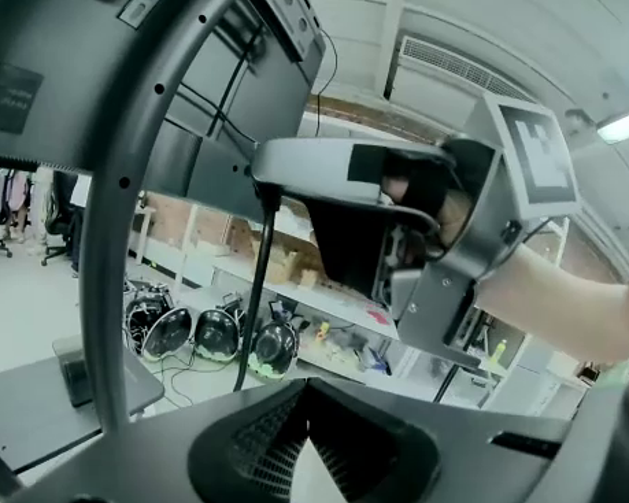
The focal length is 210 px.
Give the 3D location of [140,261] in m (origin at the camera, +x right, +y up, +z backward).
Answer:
(-2.293, -0.058, -2.255)

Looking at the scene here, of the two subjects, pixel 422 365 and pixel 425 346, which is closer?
pixel 425 346

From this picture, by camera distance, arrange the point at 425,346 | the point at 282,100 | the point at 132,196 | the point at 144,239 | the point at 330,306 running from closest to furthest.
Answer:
1. the point at 425,346
2. the point at 132,196
3. the point at 282,100
4. the point at 330,306
5. the point at 144,239

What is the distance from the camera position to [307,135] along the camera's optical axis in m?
1.779

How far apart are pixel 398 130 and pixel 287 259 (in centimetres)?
177.3

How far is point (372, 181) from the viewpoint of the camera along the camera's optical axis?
93 mm

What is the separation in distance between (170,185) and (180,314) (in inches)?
40.42

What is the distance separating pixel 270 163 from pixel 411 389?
1.630m

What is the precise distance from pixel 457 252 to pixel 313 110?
2.543 meters

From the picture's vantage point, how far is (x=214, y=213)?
226.1 centimetres

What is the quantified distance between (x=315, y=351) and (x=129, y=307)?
1.352 meters

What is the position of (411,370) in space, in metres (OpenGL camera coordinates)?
(0.940, -1.099, -1.677)

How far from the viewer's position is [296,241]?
2115mm

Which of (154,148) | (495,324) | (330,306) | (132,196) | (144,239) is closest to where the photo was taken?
(132,196)

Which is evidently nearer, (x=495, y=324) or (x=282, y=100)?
(x=282, y=100)

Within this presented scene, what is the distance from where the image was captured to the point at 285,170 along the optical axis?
0.344ft

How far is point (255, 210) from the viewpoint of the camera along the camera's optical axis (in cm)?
46.1

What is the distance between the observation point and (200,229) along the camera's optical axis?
2.261 metres

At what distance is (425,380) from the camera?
157.2 centimetres

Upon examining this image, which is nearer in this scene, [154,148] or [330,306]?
[154,148]

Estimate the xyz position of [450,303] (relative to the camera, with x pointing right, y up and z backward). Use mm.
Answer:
(73, -26, -98)

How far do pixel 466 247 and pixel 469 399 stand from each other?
7.119 feet

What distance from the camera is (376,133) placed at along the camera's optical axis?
4.496 feet
